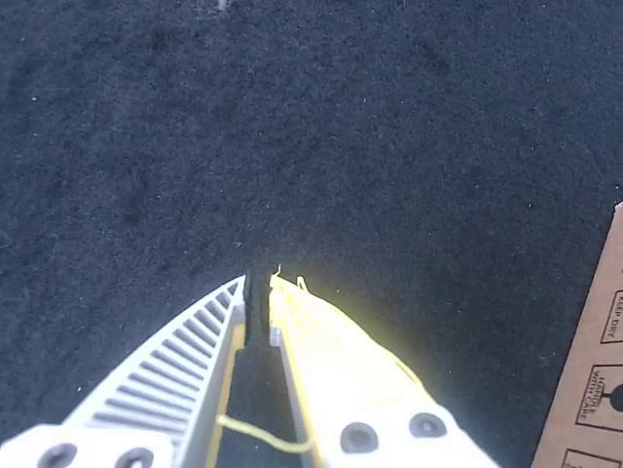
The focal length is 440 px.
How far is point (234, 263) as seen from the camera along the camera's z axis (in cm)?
16.5

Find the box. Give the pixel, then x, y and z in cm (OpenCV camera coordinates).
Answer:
(594,380), at (10.6, 5.5, 15.9)

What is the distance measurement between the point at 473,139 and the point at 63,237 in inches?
6.83

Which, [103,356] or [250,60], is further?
[250,60]

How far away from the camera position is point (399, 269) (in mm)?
175

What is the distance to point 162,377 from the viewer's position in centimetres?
9.3

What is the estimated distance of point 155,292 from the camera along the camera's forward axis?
0.516 feet

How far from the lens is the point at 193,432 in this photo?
0.081m

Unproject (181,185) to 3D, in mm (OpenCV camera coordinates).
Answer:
(-46, -16, 171)

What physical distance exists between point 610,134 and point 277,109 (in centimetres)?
16.3

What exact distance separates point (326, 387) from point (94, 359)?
3.69 inches

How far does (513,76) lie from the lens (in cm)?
21.7

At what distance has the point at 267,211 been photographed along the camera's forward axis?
174mm

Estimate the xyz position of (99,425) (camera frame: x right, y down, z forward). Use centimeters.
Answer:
(-3.6, 3.6, 8.1)

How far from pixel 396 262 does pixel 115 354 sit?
0.108 m

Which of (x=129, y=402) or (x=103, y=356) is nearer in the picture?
(x=129, y=402)

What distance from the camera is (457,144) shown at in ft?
0.653

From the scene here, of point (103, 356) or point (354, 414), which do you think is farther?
point (103, 356)
